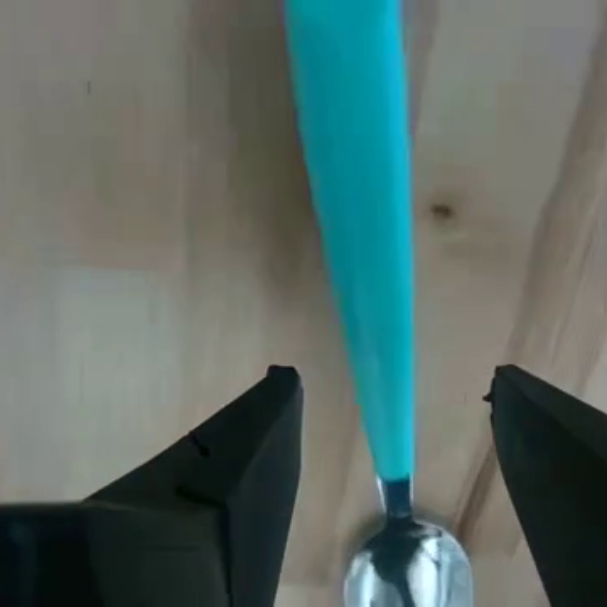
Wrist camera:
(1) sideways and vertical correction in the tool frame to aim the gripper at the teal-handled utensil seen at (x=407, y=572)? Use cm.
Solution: Right 0.4 cm, down 8.1 cm.
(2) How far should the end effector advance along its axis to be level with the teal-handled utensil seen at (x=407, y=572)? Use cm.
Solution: Around 3.3 cm.
